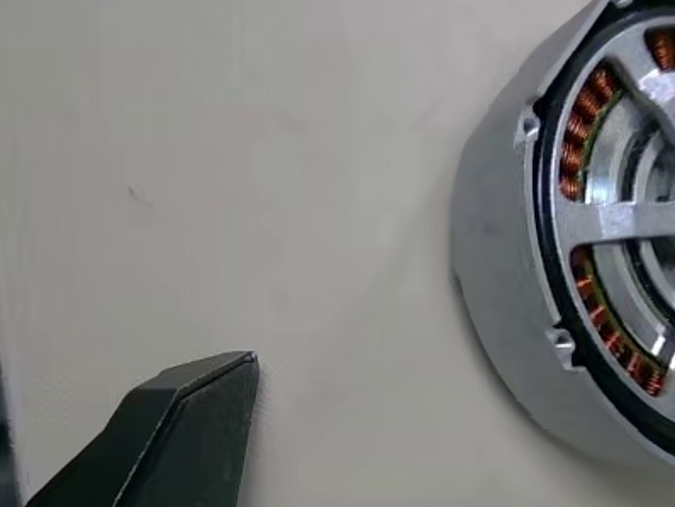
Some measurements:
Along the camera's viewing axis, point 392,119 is 12.6 centimetres out.
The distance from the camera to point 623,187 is 11.1 centimetres.
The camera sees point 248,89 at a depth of 11.9 centimetres.
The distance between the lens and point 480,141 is 12.1 centimetres.
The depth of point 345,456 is 10.8 centimetres.
